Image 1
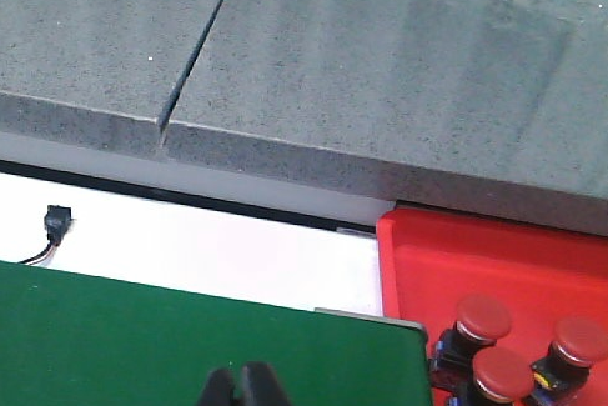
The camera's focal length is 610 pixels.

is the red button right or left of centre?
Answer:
Right.
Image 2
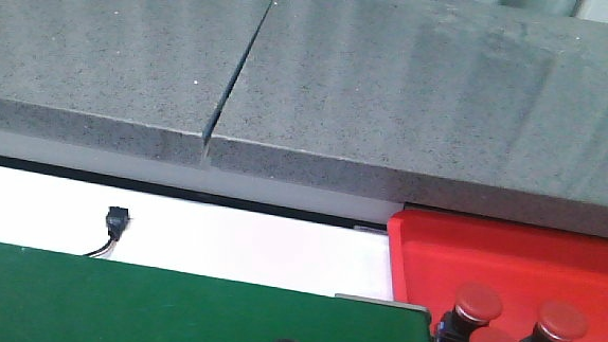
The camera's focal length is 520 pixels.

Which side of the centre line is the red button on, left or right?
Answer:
Right.
